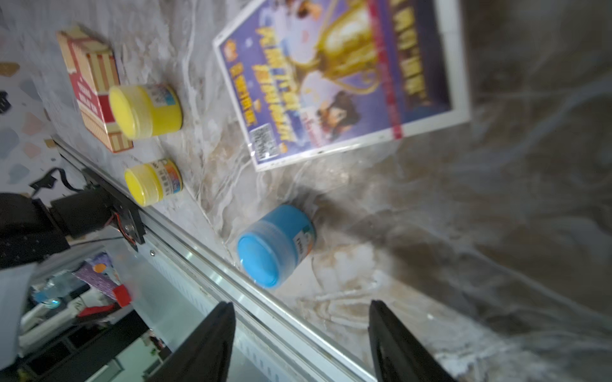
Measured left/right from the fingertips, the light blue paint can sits 1.3 centimetres to the left.
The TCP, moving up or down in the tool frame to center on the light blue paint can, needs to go 1.8 centimetres up.
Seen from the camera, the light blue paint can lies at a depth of 10.8 centimetres.
